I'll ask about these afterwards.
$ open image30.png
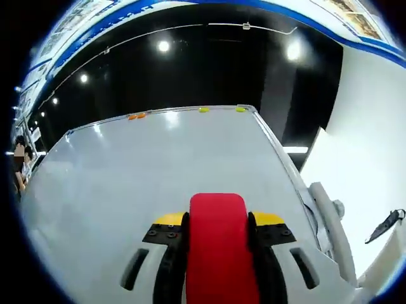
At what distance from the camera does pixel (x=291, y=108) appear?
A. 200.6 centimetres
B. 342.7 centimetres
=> A
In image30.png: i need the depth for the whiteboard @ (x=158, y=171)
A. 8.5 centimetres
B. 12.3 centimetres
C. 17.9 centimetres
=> C
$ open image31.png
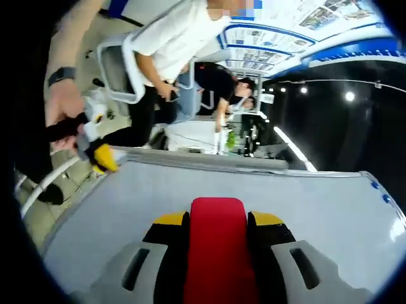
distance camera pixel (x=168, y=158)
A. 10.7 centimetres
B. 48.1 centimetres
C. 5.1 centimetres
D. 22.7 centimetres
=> D
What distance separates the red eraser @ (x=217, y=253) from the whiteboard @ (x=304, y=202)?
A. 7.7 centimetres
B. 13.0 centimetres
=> B
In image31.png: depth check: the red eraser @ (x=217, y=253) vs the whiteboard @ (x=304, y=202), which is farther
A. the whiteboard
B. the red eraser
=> A
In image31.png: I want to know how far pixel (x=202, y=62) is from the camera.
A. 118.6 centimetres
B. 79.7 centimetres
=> A
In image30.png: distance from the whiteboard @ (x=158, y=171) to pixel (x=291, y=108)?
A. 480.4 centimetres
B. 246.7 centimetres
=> B
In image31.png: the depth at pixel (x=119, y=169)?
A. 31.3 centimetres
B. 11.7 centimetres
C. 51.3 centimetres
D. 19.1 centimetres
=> D
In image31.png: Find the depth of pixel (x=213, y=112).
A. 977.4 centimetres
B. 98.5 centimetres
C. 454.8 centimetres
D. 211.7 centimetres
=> D
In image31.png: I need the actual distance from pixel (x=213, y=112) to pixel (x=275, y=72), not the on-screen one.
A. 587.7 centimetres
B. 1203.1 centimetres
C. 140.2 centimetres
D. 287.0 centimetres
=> D
